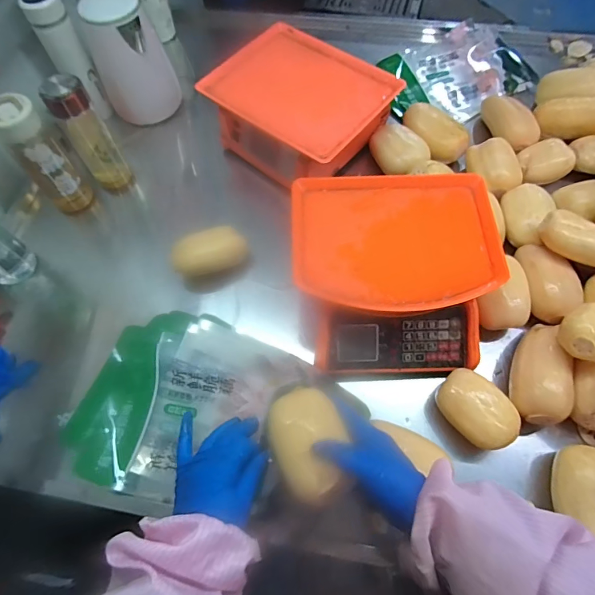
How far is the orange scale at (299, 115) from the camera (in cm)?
75.2
